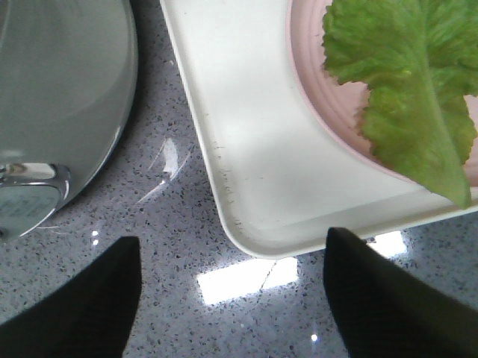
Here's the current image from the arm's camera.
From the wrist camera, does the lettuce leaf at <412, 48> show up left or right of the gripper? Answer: Right
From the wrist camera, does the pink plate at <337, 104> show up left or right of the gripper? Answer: Right
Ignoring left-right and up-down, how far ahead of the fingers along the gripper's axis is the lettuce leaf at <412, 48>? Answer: 0.125 meters
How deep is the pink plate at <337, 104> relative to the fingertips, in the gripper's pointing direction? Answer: 0.139 meters
